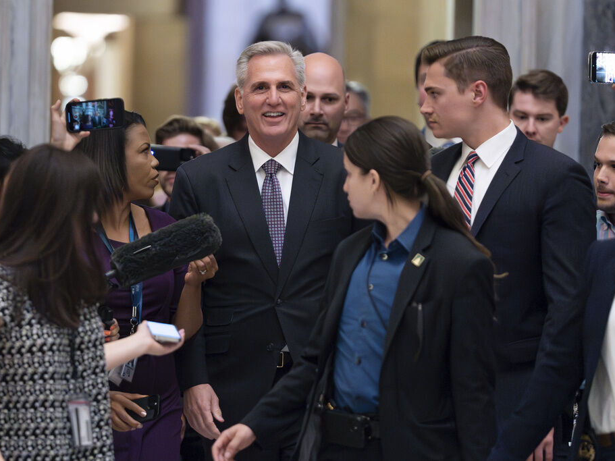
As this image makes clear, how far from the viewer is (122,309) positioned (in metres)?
7.39

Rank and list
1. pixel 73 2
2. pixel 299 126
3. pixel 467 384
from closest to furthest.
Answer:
pixel 467 384 → pixel 299 126 → pixel 73 2

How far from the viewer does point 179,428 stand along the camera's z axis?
7.69m

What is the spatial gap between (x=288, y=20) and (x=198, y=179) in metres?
17.5

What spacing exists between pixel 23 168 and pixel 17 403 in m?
0.65

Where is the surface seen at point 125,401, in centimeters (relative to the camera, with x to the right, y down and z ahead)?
(-67, 63, 718)

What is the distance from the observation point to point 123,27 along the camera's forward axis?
25070mm

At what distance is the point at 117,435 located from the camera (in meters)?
7.30

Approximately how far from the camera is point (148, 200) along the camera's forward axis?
514 inches

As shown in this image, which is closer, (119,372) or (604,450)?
(604,450)

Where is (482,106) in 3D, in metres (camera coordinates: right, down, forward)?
(0.65, -0.46, 7.25)

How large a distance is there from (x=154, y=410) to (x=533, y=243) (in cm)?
159

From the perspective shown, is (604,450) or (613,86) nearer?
(604,450)

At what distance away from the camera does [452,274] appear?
559 centimetres

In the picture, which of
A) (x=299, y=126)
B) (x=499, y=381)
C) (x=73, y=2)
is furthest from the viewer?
(x=73, y=2)

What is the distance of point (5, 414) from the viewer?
5.20 meters

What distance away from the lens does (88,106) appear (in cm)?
774

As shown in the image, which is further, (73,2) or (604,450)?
(73,2)

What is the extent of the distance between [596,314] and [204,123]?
8512mm

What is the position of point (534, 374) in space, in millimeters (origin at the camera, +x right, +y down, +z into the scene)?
(733, 467, 6292)

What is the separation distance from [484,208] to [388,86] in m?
17.6

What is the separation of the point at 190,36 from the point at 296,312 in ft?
59.2

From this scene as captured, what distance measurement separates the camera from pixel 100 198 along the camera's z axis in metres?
5.61
